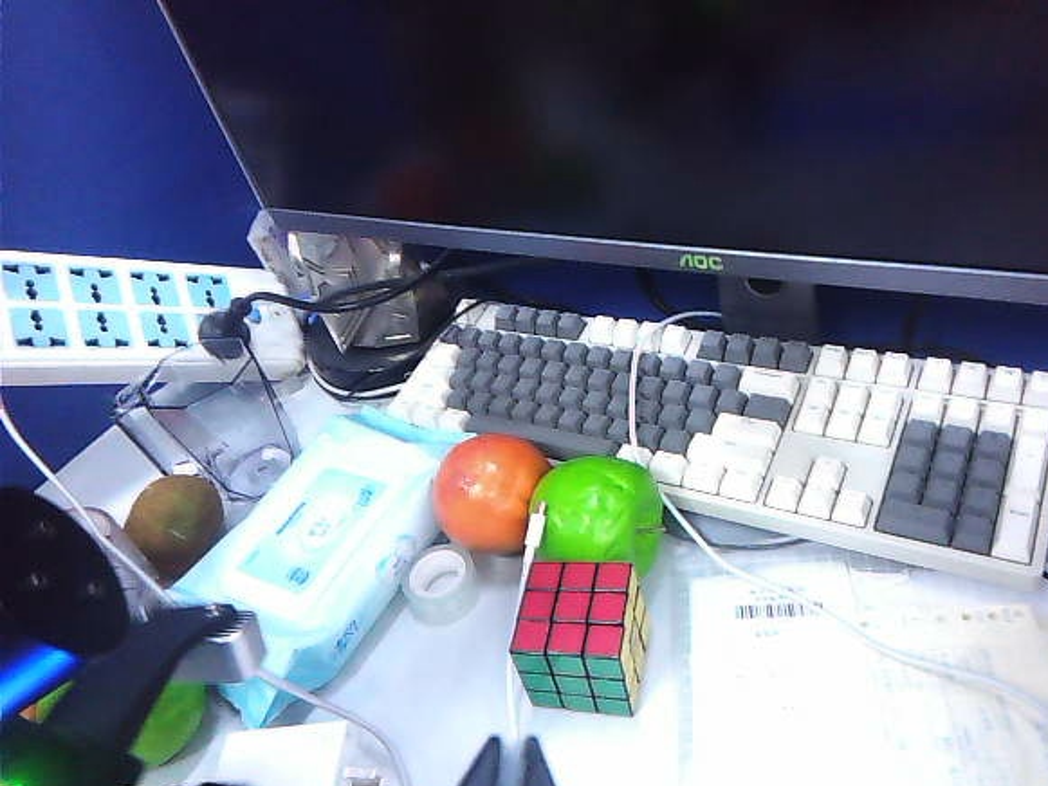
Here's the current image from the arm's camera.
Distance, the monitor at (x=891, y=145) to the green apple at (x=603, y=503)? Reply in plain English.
Measured in 3D, the distance from the monitor at (x=891, y=145) to the green apple at (x=603, y=503) is 22.8 cm.
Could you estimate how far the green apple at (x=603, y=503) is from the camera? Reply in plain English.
The estimated depth of the green apple at (x=603, y=503) from the camera is 45.4 cm.
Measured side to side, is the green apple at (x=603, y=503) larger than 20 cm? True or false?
False
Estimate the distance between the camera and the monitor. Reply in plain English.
The distance from the camera to the monitor is 34.4 cm.
